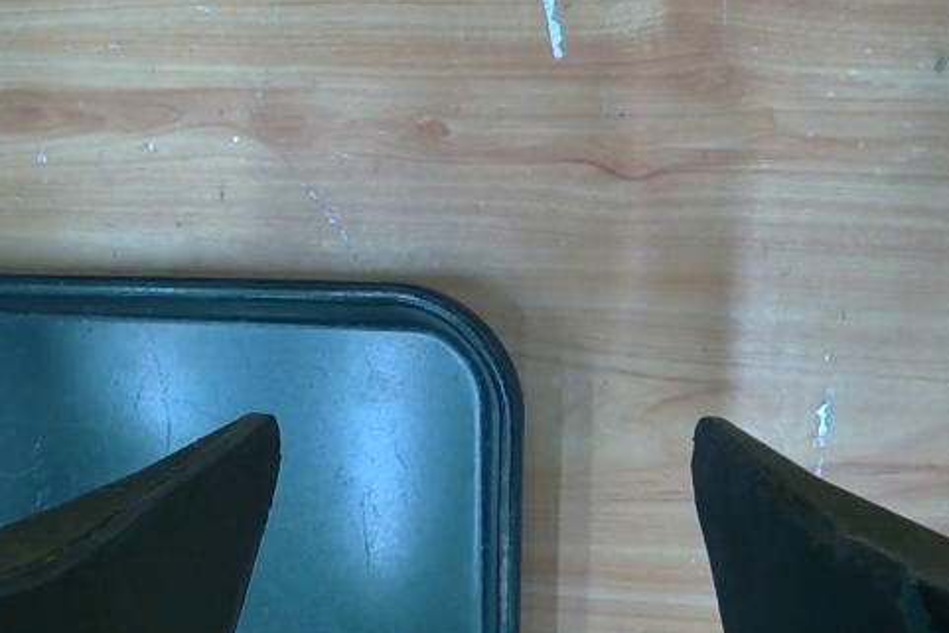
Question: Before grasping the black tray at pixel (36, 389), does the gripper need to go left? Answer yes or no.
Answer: Yes

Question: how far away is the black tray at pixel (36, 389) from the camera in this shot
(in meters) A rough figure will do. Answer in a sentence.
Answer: The depth of the black tray at pixel (36, 389) is 0.26 metres.

